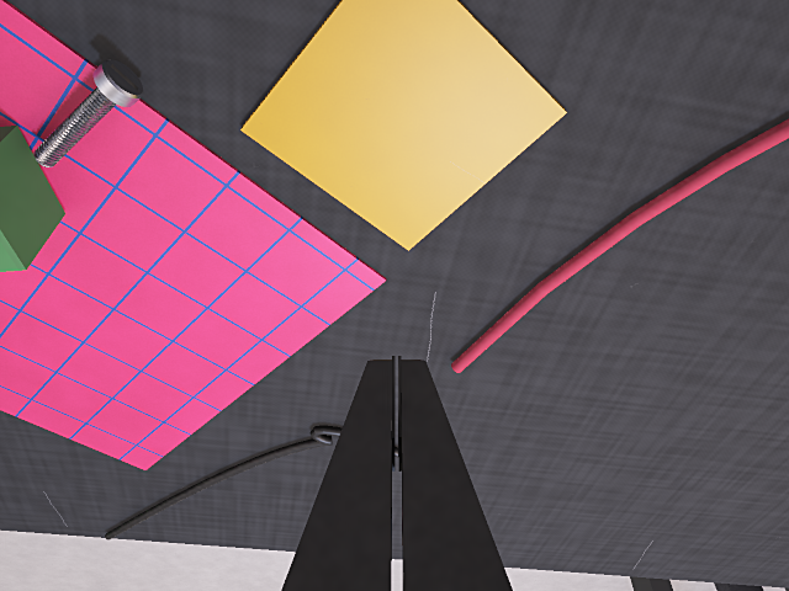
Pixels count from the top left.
How far is the bolt from where the fingertips are?
roughly 15.1 cm
Distance between end-effector fingertips and the tile at [402, 111]?
I'd put it at 12.0 cm.
Find the depth of the spot at [274, 287].
That's 27.5 cm.
Do we move right or left to line up with the spot at [259, 229]?
I'd say left.
How far is the spot at [42, 470] in front of your fingers, counting only the gripper's forward direction?
12.4 cm more.
In gripper-forward terms, how far away is the spot at [259, 229] from the tips?
Looks like 12.1 cm.
Tell me which way, left or right, the TCP should go for the spot at [274, 287].
The spot at [274, 287]? left.
